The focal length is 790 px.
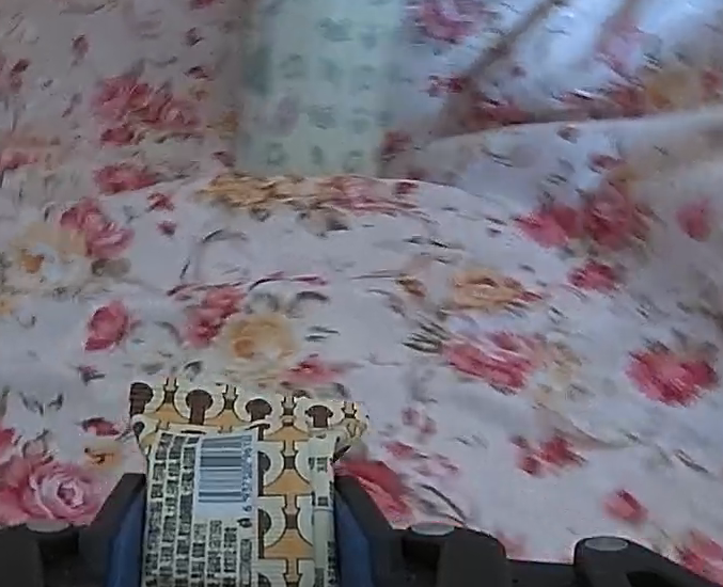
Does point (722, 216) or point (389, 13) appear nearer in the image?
point (722, 216)

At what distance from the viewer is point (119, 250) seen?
0.855 feet

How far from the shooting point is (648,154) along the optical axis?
0.892 ft

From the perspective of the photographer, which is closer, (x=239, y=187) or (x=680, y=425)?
(x=680, y=425)

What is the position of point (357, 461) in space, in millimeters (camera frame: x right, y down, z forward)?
(-1, 43, 202)

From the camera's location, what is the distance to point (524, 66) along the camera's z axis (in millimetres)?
328

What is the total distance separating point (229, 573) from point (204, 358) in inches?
4.56

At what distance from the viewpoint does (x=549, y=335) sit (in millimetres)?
250

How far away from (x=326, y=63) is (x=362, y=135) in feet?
0.112

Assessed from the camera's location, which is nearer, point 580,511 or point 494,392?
point 580,511

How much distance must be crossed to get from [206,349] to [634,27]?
20.5 centimetres

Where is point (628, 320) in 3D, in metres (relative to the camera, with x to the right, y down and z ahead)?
(0.089, 0.009, 0.254)

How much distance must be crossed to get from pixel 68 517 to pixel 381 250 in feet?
0.470

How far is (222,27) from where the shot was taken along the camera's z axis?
14.60 inches

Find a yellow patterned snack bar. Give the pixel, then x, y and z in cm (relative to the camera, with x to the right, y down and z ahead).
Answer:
[245,539], at (-1.7, 3.8, 11.8)

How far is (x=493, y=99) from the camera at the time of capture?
347 mm

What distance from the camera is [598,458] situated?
0.209 metres

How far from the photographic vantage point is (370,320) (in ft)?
0.807
